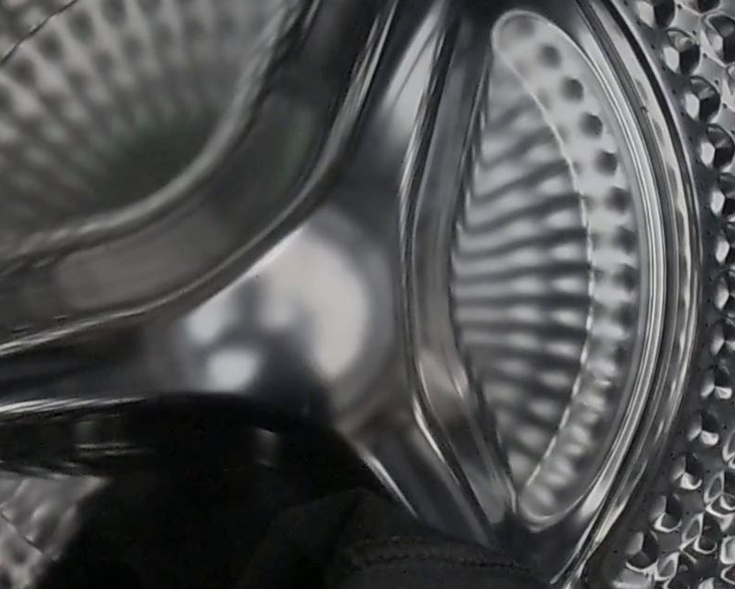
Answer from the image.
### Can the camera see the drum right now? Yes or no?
yes

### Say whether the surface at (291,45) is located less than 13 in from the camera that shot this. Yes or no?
yes

